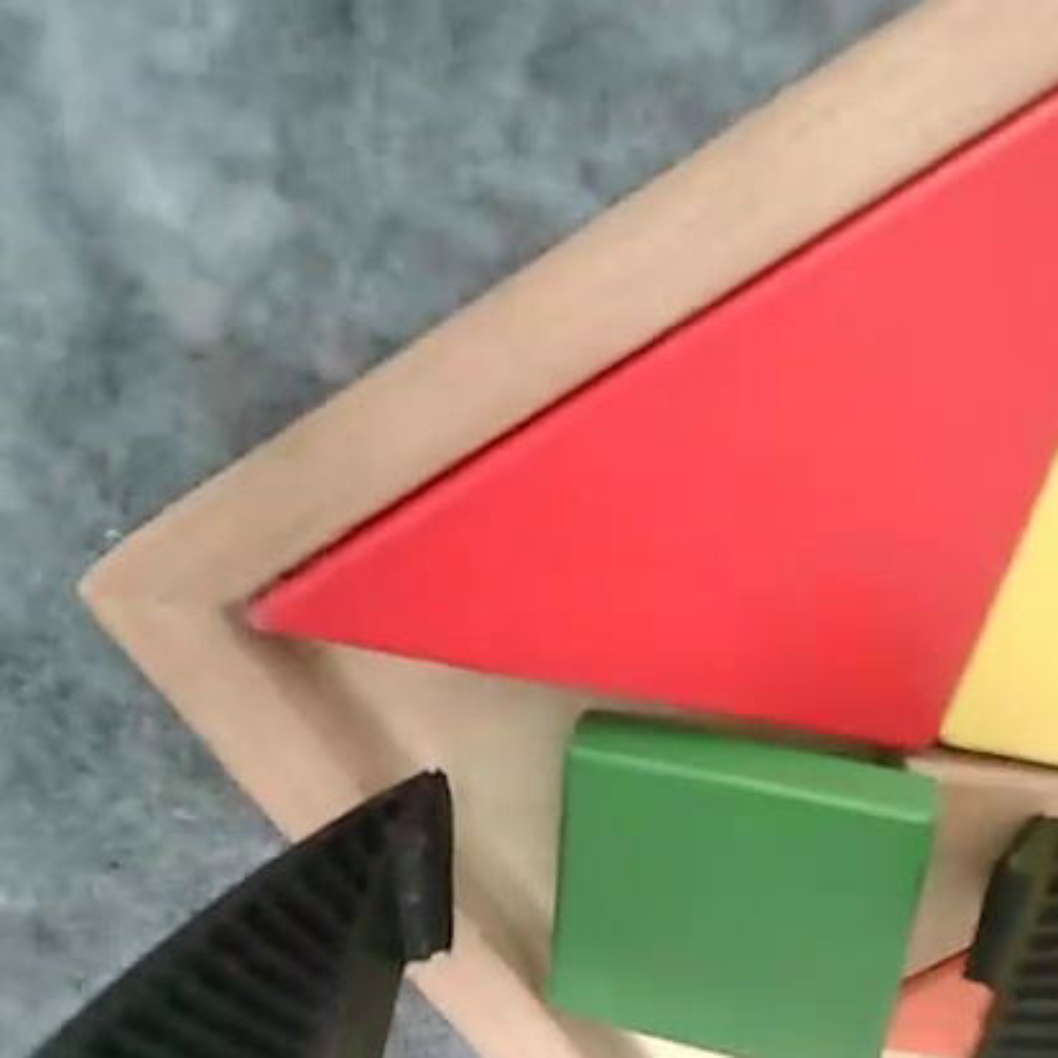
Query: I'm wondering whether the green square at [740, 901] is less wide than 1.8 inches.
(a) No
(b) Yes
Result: (b)
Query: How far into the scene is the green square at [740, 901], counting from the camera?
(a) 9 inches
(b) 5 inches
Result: (b)
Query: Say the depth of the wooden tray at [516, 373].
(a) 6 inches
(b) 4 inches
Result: (b)
